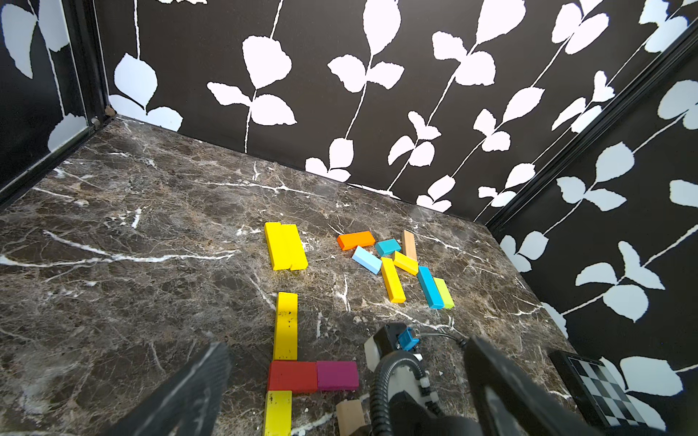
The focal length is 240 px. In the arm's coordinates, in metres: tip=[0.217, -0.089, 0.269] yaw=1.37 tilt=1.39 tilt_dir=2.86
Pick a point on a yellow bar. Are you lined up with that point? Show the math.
Yellow bar: pixel (287, 300)
Going straight down, the gripper lands: below the image
Error right in the image ≈ 0.017 m
Error up in the image ≈ 0.168 m
Image right, in the arm's axes = (cos(yaw), sin(yaw)) = (cos(1.37), sin(1.37)) = (0.199, 0.980)
Image up, in the arm's axes = (-sin(yaw), cos(yaw)) = (-0.980, 0.199)
Move = error right · image right + error up · image up = 0.017 · (0.199, 0.980) + 0.168 · (-0.980, 0.199) = (-0.161, 0.050) m
New position = tip + move = (0.217, -0.089) + (-0.161, 0.050) = (0.056, -0.039) m
Distance to move = √((-0.161)² + 0.050²) = 0.169 m
Lined up (within 0.02 m)? 0.169 ≥ 0.02, so no
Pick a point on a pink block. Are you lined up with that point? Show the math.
Pink block: pixel (338, 374)
Going straight down, the gripper lands: below the image
Error right in the image ≈ 0.102 m
Error up in the image ≈ 0.086 m
Image right, in the arm's axes = (cos(yaw), sin(yaw)) = (cos(1.37), sin(1.37)) = (0.199, 0.980)
Image up, in the arm's axes = (-sin(yaw), cos(yaw)) = (-0.980, 0.199)
Move = error right · image right + error up · image up = 0.102 · (0.199, 0.980) + 0.086 · (-0.980, 0.199) = (-0.064, 0.117) m
New position = tip + move = (0.217, -0.089) + (-0.064, 0.117) = (0.153, 0.028) m
Distance to move = √((-0.064)² + 0.117²) = 0.133 m
Lined up (within 0.02 m)? 0.133 ≥ 0.02, so no
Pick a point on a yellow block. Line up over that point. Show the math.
Yellow block: pixel (396, 294)
Going straight down, the gripper lands: below the image
Error right in the image ≈ 0.222 m
Error up in the image ≈ 0.233 m
Image right, in the arm's axes = (cos(yaw), sin(yaw)) = (cos(1.37), sin(1.37)) = (0.199, 0.980)
Image up, in the arm's axes = (-sin(yaw), cos(yaw)) = (-0.980, 0.199)
Move = error right · image right + error up · image up = 0.222 · (0.199, 0.980) + 0.233 · (-0.980, 0.199) = (-0.184, 0.264) m
New position = tip + move = (0.217, -0.089) + (-0.184, 0.264) = (0.033, 0.175) m
Distance to move = √((-0.184)² + 0.264²) = 0.322 m
Lined up to begin with (within 0.02 m)? 0.322 ≥ 0.02, so no
